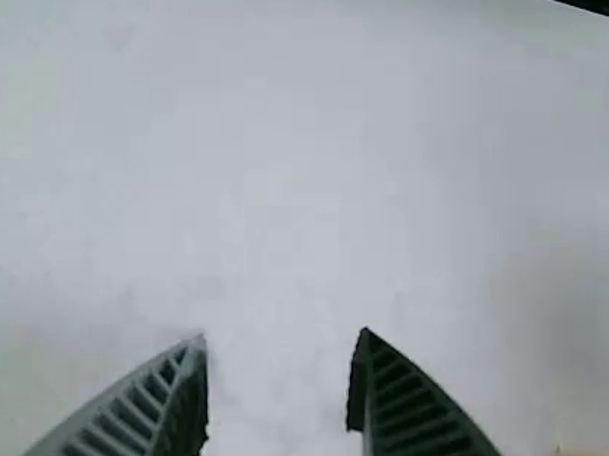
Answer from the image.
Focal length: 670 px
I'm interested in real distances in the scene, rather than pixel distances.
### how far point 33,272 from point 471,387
About 6.1 inches, straight-line.

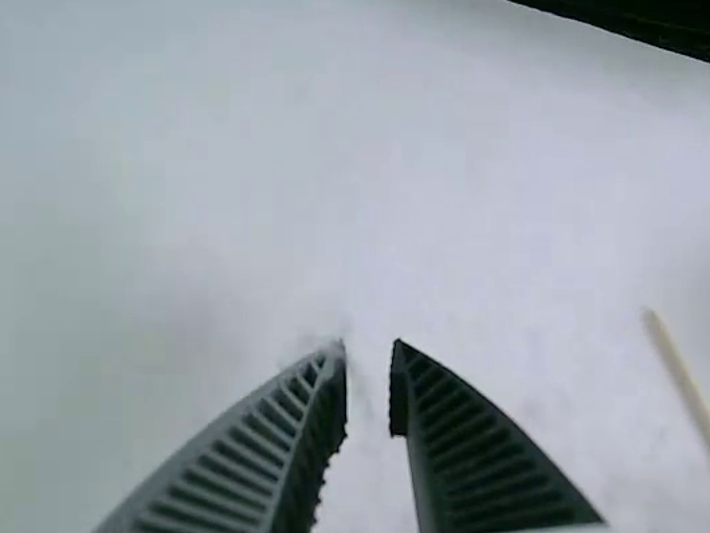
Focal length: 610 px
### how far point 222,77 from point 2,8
About 5.5 inches, straight-line.

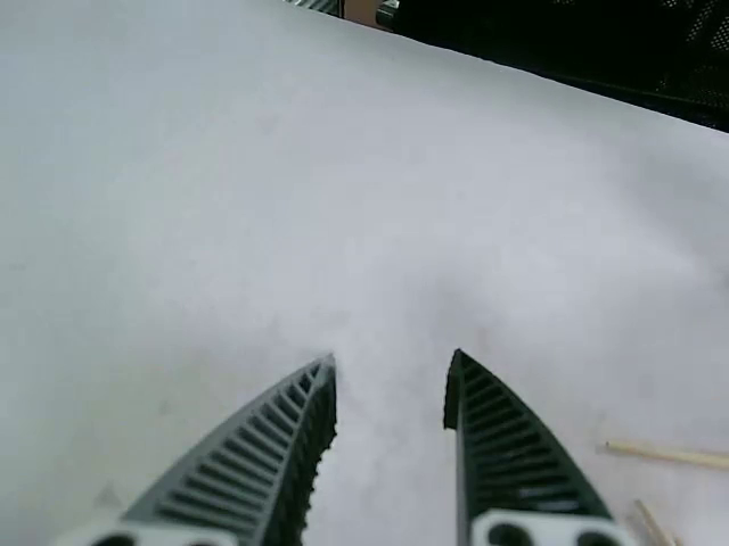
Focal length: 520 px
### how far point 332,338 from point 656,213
About 7.9 inches, straight-line.

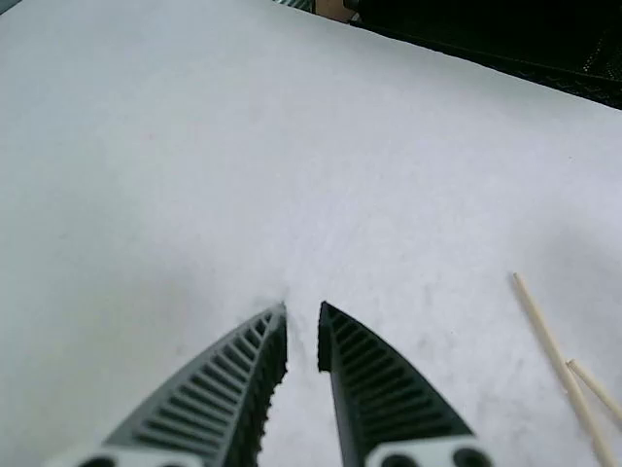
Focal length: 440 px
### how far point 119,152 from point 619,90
About 21.3 inches, straight-line.

